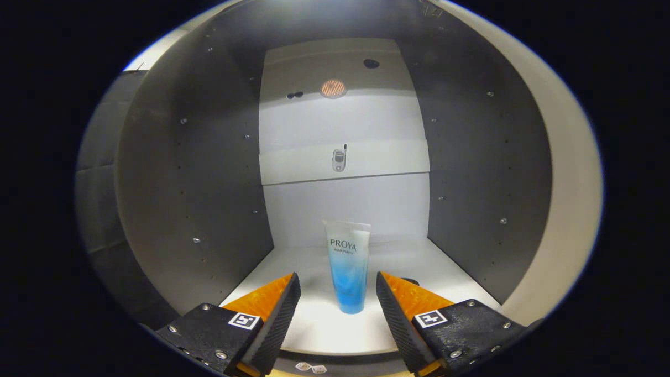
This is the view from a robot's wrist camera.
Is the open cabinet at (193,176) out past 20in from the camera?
no
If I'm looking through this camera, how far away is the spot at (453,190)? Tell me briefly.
It's roughly 9.5in from the lens.
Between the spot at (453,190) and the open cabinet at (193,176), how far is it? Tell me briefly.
They're about 14.3in apart.
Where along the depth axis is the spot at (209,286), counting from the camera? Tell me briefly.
The depth is 6.0in.
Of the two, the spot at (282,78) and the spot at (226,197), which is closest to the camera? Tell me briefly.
The spot at (226,197) is closer.
